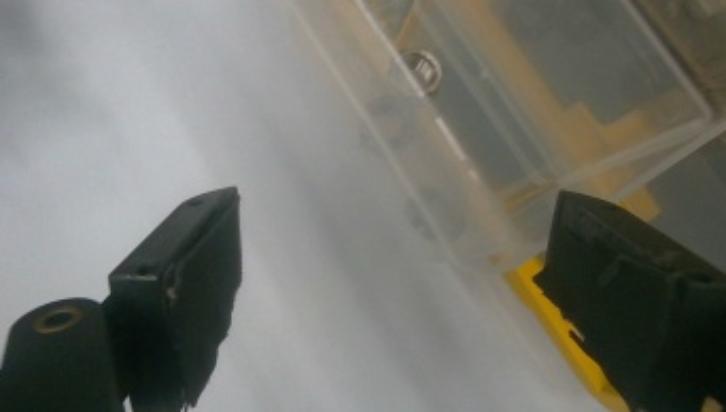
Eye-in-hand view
Let me know the depth of the surface at (x=204, y=41). Round it. Use a full sentence. -> The distance between the lens and the surface at (x=204, y=41) is 31 cm.
How much is the distance from the surface at (x=393, y=7) to the surface at (x=15, y=151)? Round it. Use a full sentence. -> The vector from the surface at (x=393, y=7) to the surface at (x=15, y=151) has a length of 25 cm.
How far into the scene is the surface at (x=179, y=323), counting from the camera? Round it. Use a full sentence. -> The surface at (x=179, y=323) sits 7 cm from the camera.
Estimate depth: the surface at (x=319, y=147). Round it. Use a full sentence. -> The camera is separated from the surface at (x=319, y=147) by 31 cm.
